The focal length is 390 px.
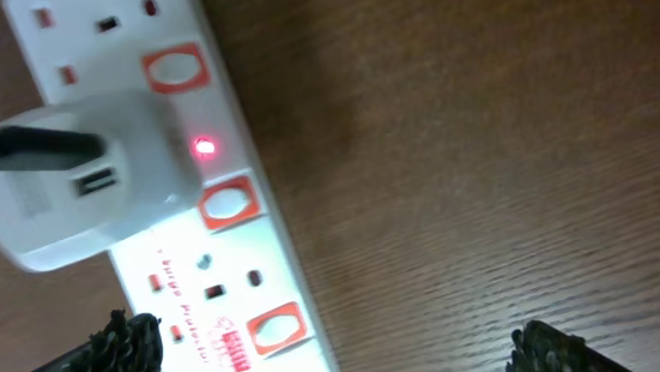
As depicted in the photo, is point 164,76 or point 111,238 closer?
point 111,238

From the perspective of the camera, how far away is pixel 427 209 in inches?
6.82

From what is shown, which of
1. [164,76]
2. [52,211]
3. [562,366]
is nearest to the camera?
[562,366]

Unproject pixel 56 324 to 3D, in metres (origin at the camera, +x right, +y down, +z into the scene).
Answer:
(-0.134, 0.068, 0.192)

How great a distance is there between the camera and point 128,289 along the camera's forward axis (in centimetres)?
16.0

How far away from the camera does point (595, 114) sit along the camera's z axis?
0.540ft

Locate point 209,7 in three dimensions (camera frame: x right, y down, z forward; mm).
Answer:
(-53, -78, 174)

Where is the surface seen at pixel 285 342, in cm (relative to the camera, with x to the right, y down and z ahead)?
(-1.8, 6.4, 15.9)

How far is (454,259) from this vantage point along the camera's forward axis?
174 mm

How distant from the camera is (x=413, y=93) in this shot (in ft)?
0.557

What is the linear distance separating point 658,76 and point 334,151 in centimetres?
14.3

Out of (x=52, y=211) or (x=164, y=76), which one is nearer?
(x=52, y=211)

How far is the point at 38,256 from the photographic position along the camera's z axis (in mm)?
126

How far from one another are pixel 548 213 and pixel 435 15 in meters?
0.100

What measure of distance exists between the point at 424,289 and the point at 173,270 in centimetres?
10.9

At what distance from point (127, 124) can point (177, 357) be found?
99 mm

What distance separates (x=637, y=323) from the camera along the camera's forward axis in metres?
0.170

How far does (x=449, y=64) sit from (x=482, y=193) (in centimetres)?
5.9

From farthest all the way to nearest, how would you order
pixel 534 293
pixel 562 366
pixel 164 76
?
pixel 534 293, pixel 164 76, pixel 562 366

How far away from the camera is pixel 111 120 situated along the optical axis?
0.397ft

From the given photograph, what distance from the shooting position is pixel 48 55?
15.5 cm

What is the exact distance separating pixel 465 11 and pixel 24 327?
255mm

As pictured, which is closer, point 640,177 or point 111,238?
point 111,238
